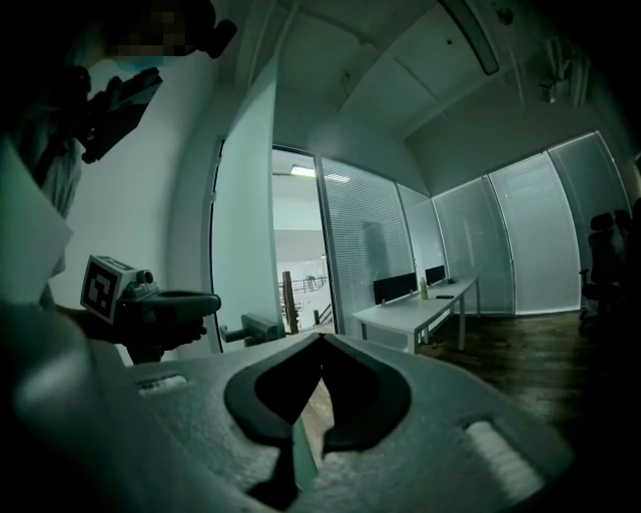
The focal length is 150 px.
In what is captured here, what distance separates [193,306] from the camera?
143 millimetres

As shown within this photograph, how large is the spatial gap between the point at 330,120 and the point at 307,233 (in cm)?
222.5

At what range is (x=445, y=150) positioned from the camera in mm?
1959

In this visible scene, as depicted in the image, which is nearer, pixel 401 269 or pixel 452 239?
pixel 401 269

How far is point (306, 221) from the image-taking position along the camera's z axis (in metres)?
3.25

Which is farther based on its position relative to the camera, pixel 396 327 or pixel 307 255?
pixel 307 255

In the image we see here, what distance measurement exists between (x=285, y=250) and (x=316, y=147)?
2.11 m

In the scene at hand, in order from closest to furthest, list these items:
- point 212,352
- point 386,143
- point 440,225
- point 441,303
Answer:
1. point 212,352
2. point 441,303
3. point 386,143
4. point 440,225

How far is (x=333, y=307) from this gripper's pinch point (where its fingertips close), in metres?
1.19

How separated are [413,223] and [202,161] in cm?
248.0

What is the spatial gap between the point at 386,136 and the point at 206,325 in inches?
133.77

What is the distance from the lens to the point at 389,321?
95.5 cm

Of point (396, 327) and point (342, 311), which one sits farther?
point (342, 311)

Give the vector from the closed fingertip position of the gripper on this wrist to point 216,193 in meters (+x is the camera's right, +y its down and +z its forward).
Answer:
(-0.723, -0.482, 0.769)

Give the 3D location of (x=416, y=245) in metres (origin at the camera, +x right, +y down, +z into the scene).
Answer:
(1.299, -0.135, 1.884)

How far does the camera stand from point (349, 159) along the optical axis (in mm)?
1546

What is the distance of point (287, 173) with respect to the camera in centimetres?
308.8

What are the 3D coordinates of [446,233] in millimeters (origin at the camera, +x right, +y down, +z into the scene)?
(2272, -400, 2289)

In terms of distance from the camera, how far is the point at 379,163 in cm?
180.8

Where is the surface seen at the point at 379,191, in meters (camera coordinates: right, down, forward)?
(0.708, -0.796, 1.727)

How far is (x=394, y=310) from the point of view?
1165 millimetres

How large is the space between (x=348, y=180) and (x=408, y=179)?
135.4 cm

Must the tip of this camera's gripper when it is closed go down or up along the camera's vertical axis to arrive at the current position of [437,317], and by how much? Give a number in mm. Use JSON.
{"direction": "down", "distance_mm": 387}

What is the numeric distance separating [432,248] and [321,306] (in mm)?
2497

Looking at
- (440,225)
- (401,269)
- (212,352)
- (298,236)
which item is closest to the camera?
(212,352)

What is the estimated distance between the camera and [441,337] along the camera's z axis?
1.66 meters

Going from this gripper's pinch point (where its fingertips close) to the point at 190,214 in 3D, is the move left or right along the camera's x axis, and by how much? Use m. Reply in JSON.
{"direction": "left", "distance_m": 0.870}
